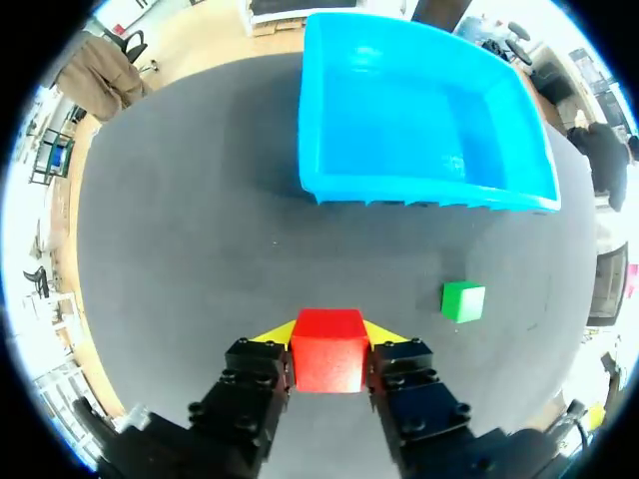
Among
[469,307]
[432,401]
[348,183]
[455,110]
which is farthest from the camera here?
[455,110]

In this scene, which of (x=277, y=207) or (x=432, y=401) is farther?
(x=277, y=207)

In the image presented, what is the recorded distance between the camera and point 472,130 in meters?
0.162

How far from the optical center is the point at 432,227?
16.6 cm

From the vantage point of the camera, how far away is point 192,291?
0.159 meters

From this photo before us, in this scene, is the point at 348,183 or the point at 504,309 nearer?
the point at 348,183

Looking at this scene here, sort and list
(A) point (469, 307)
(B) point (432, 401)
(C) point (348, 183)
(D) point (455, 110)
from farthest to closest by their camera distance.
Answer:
1. (D) point (455, 110)
2. (A) point (469, 307)
3. (C) point (348, 183)
4. (B) point (432, 401)

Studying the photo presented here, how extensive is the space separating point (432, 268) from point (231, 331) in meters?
0.187

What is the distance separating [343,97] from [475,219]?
0.169 m

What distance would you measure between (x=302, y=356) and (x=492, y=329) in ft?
0.728

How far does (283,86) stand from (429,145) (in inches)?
6.06

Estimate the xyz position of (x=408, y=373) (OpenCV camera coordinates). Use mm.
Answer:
(31, 51, 67)

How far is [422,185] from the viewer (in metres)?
0.096

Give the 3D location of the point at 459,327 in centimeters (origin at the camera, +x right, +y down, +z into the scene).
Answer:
(13.1, 8.4, 16.9)

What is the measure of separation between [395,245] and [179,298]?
20.4 centimetres

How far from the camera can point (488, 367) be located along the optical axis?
172 mm

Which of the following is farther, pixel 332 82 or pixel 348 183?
pixel 332 82

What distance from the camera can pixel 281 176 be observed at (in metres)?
0.165

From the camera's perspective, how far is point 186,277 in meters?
0.159

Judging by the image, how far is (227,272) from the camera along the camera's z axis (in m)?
0.161

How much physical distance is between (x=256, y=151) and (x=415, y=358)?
186 millimetres

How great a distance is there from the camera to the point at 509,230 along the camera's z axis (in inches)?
6.65

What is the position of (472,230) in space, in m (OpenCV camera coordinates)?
(0.138, -0.014, 0.167)
